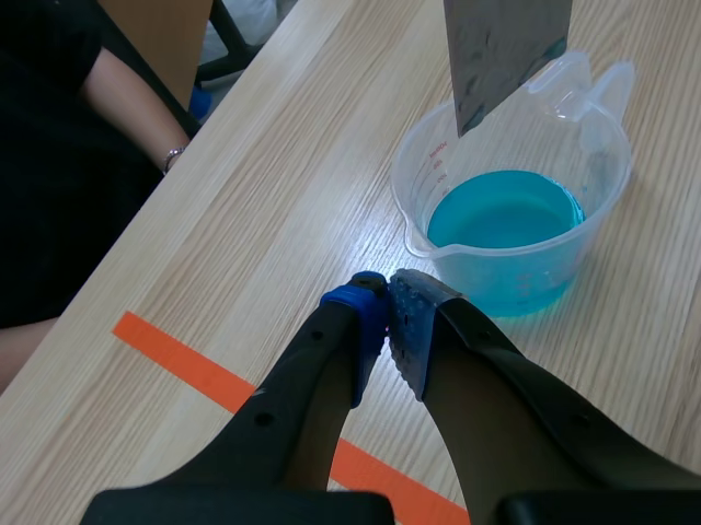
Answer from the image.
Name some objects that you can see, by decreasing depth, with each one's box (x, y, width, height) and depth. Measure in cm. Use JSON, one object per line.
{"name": "black chair", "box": [196, 0, 66, 84], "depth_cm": 164.6}
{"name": "orange tape strip", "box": [113, 312, 357, 213], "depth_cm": 20.7}
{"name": "clear plastic measuring cup", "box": [391, 51, 243, 265], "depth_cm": 20.0}

